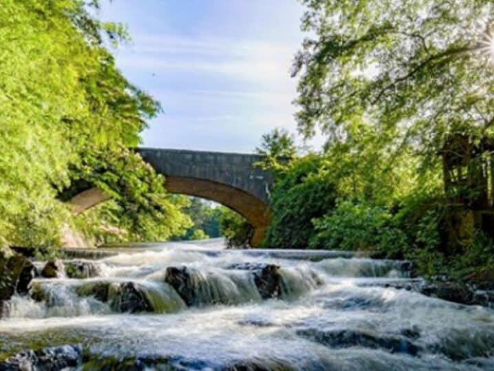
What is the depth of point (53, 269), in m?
5.94
